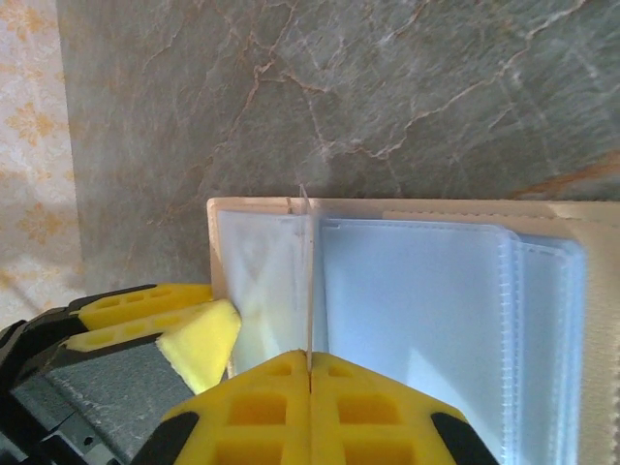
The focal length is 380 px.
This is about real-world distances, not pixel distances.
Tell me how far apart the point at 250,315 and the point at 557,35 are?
0.458 feet

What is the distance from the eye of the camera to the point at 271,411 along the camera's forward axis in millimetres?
72

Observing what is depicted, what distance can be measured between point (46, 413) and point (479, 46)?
171mm

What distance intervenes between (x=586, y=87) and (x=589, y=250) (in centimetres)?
3.2

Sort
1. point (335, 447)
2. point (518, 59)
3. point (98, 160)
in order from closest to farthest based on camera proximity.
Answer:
1. point (335, 447)
2. point (518, 59)
3. point (98, 160)

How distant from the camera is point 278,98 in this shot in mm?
147

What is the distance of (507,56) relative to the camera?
0.083 metres

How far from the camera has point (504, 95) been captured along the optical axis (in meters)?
0.085

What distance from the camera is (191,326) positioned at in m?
0.145

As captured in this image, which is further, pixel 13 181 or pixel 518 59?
pixel 13 181

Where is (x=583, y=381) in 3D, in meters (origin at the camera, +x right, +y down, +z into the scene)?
(0.052, 0.029, 0.072)

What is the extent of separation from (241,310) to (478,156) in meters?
0.118

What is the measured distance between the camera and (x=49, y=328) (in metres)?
0.162

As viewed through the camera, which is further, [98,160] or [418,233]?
[98,160]

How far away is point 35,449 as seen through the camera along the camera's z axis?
127 mm

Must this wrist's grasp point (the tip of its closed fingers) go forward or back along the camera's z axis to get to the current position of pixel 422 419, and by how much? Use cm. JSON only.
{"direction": "back", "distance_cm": 3.2}

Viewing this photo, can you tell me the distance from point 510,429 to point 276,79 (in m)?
0.135

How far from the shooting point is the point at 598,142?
7.3 centimetres

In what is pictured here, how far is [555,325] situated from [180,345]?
0.388ft

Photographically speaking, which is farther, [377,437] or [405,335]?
[405,335]

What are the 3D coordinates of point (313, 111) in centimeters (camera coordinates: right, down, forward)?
(0.0, -4.1, 13.3)

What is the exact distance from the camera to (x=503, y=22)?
8.3cm

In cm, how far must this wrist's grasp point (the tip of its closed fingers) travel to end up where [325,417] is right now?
3.1

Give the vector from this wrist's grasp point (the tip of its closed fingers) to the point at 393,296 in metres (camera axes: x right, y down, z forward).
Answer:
(0.023, -0.016, 0.017)

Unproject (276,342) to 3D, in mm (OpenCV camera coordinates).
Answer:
(-15, 46, 153)

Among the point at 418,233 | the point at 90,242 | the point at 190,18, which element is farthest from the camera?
the point at 90,242

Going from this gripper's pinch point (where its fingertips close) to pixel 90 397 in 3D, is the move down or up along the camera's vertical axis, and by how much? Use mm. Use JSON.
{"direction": "down", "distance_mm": 22}
